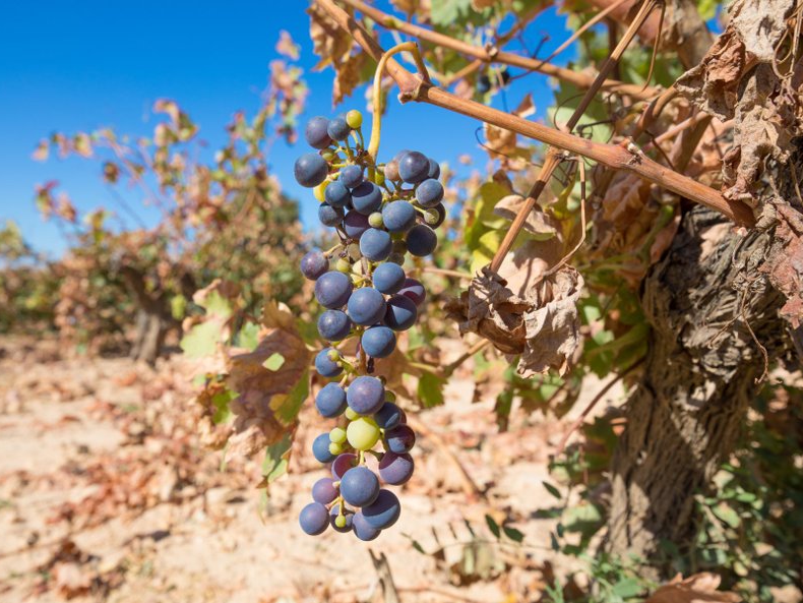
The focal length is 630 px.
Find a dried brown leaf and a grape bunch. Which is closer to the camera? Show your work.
Dried brown leaf: pixel (265, 379), depth ≈ 37.3 cm
Grape bunch: pixel (365, 315), depth ≈ 26.0 cm
Depths: 26.0 < 37.3
Closer: grape bunch
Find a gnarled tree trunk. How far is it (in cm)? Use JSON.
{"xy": [691, 379], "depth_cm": 38.8}
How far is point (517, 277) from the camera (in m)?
0.316
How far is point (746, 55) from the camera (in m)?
0.252
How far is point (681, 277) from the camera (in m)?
0.348
